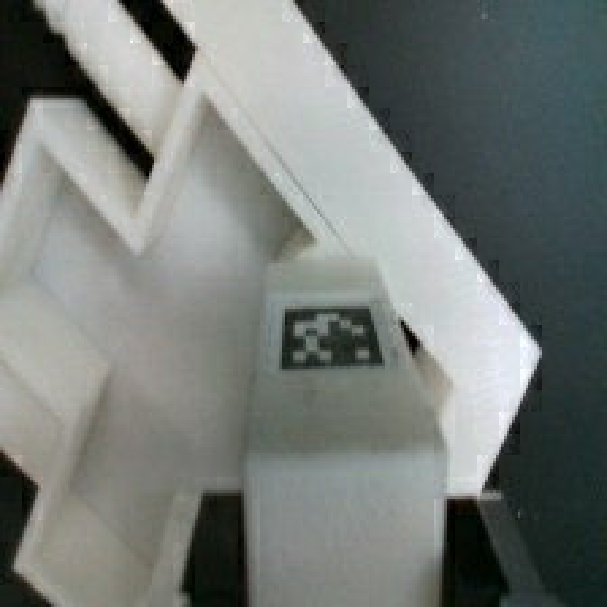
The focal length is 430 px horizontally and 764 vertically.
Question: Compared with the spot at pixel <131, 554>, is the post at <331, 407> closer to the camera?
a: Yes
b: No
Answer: a

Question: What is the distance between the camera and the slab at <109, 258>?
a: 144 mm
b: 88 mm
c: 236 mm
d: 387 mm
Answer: a

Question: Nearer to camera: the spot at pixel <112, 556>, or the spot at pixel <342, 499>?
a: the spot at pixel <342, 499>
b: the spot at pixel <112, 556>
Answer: a

